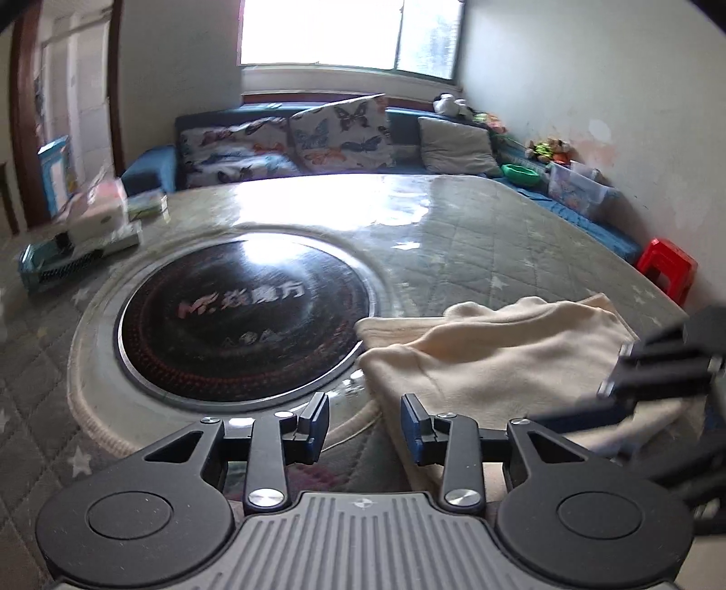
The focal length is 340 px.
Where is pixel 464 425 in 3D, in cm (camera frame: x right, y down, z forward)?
(3.1, 3.3, 9.9)

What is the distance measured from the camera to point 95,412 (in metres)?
0.165

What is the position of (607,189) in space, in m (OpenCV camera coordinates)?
(1.422, -0.770, 1.493)

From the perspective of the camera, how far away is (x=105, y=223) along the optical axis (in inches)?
12.20

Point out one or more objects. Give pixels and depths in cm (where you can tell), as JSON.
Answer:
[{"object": "quilted table cover", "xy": [499, 236], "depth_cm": 44.0}, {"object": "red stool", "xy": [667, 268]}, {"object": "cream garment", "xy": [499, 363], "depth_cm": 20.7}, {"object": "black round hob plate", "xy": [236, 313], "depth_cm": 26.0}]

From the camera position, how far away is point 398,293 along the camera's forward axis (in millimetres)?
299

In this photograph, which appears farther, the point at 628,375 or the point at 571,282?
the point at 571,282

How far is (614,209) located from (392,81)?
2028 millimetres

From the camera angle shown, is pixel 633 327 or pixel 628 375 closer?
pixel 628 375

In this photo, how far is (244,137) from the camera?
1.525 m

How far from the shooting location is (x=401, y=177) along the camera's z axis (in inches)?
24.14

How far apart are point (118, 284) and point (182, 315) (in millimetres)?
104

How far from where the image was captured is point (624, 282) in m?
0.395

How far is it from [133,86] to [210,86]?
48.5cm

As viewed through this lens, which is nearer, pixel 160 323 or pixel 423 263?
pixel 160 323

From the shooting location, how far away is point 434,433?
10.6 cm

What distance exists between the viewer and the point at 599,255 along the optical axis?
0.453 m

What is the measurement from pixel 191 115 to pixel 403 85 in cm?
184.0
